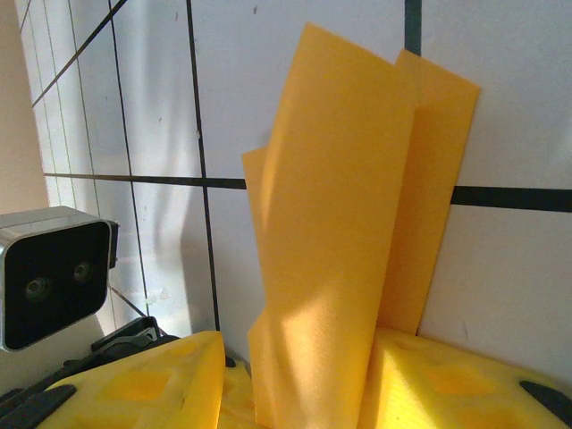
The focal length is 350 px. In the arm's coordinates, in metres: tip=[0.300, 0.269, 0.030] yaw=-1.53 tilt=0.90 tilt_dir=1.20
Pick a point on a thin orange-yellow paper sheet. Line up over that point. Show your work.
Thin orange-yellow paper sheet: pixel (324, 201)
Where the gripper would land: (293, 348)
Offset right in the image ≈ 0.017 m
Offset up in the image ≈ 0.039 m
Image right, in the arm's axes = (cos(yaw), sin(yaw)) = (cos(-1.53), sin(-1.53)) = (0.041, -0.999)
Image up, in the arm's axes = (-sin(yaw), cos(yaw)) = (0.999, 0.041)
Move = offset right × image right + offset up × image up = 0.017 × (0.041, -0.999) + 0.039 × (0.999, 0.041) = (0.040, -0.015) m
Target = tip + move = (0.300, 0.269) + (0.040, -0.015) = (0.340, 0.254) m
Length of the move = √(0.040² + (-0.015)²) = 0.043 m
Lined up already (within 0.02 m)? 0.043 ≥ 0.02, so no
